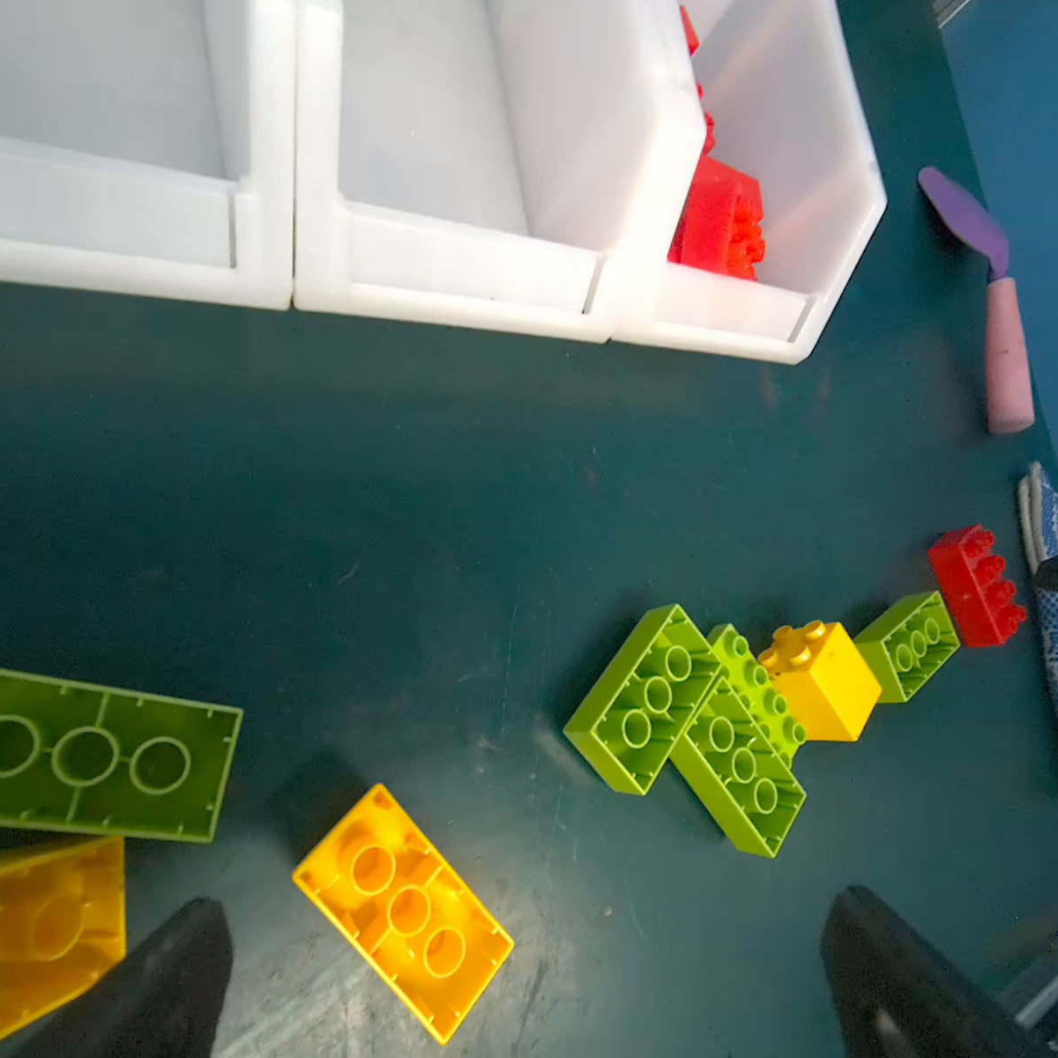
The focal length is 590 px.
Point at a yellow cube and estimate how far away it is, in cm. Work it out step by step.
Location: (827, 685)
Endpoints: (788, 703), (861, 656)
Size in pixels = sqrt((861 - 788)^2 + (703 - 656)^2) = 87 px
Real size ≈ 3.8 cm
Depth = focal length * real size / size in pixels = 590 * 3.8 / 87 = 25.8 cm
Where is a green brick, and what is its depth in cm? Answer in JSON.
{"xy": [28, 751], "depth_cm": 14.1}
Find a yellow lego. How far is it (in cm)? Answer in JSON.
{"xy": [11, 923], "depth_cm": 12.7}
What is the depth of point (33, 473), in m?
0.164
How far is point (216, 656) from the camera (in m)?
0.177
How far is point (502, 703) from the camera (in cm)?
21.6
